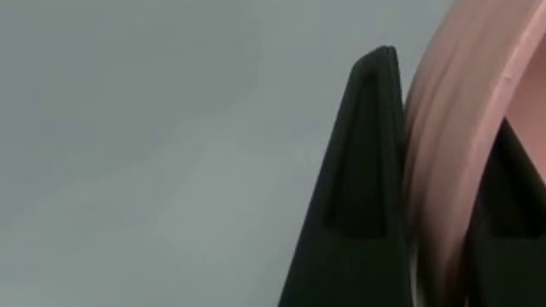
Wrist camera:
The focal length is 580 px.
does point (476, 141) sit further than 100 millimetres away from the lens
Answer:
no
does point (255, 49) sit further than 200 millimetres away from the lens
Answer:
yes
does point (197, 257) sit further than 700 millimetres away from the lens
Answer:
no
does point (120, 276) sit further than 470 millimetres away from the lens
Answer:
no
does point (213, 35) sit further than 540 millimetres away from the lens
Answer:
no
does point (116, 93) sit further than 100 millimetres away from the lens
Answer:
yes
